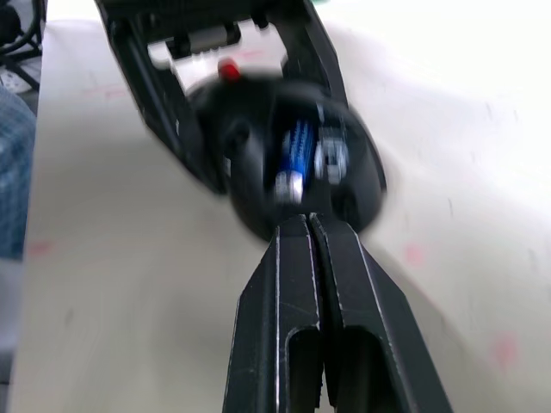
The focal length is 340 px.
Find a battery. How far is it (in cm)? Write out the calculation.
Location: (297, 148)
Endpoints: (281, 159), (311, 164)
Apparent span = sqrt((311 - 281)^2 + (164 - 159)^2) = 30 px
Actual span: about 1.1 cm
Distance = focal length * actual span / apparent span = 340 * 1.1 / 30 = 12.5 cm
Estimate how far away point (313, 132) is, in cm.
12.0
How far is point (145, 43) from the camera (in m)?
0.123
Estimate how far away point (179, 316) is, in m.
0.101
